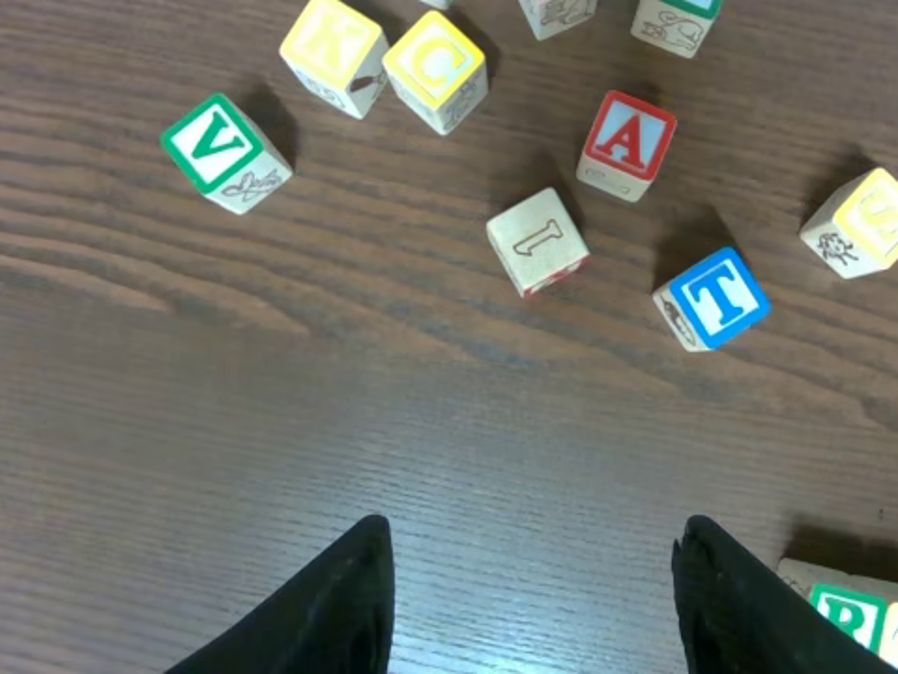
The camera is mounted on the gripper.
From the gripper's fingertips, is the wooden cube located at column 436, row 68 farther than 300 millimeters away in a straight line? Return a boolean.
False
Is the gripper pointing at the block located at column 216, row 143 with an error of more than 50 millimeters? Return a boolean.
True
